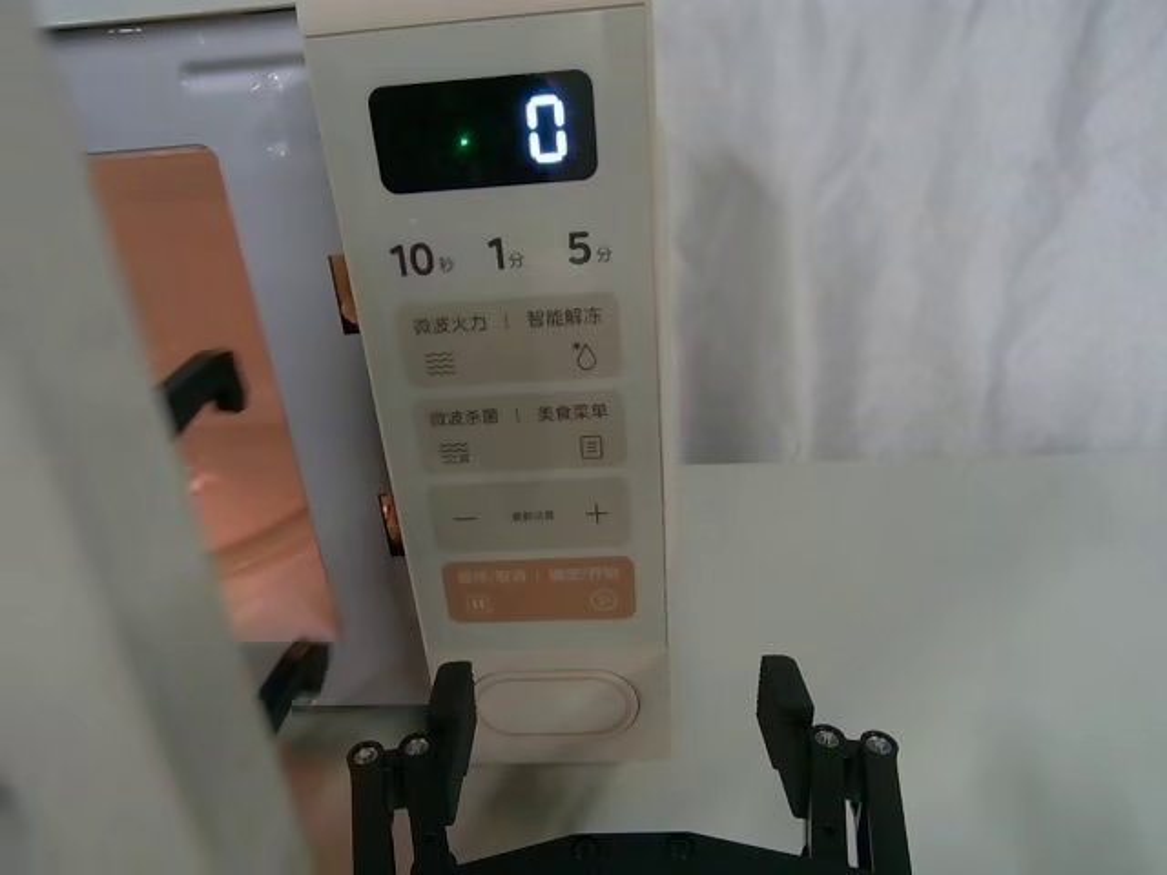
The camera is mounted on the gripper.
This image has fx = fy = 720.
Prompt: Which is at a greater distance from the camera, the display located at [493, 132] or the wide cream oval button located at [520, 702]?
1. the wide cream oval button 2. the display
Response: 1

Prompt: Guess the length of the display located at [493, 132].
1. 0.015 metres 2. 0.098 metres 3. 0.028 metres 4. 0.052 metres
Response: 4

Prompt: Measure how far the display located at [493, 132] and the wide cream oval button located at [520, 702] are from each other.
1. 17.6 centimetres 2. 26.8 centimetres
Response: 1

